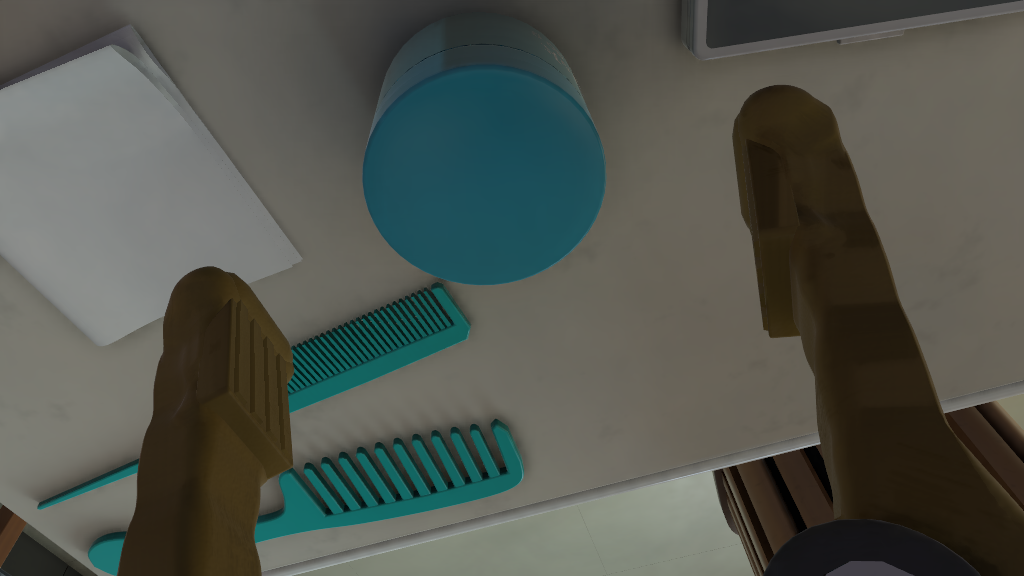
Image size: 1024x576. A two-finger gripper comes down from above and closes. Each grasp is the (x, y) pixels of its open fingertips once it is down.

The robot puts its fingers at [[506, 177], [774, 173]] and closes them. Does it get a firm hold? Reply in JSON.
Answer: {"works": false, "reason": "finger_hits_object"}

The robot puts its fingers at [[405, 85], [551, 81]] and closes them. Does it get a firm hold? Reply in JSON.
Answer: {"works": false, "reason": "too_narrow"}

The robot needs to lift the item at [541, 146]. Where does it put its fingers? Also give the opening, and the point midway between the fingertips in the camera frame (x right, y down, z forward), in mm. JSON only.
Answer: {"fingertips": [[337, 147], [622, 127]], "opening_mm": 81, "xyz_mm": [-9, -42, 185]}

